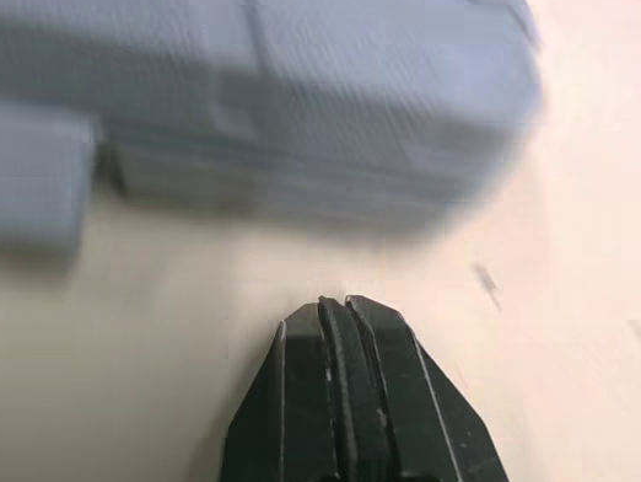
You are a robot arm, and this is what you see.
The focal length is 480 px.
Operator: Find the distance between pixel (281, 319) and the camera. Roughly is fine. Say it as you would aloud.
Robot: nine centimetres
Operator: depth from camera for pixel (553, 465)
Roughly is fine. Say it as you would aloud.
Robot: ten centimetres
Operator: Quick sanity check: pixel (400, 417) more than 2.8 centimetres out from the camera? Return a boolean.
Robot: true
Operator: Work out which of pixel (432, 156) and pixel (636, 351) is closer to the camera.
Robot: pixel (432, 156)
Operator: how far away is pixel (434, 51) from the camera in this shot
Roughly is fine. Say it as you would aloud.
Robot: eight centimetres
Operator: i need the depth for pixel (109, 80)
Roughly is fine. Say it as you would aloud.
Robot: seven centimetres
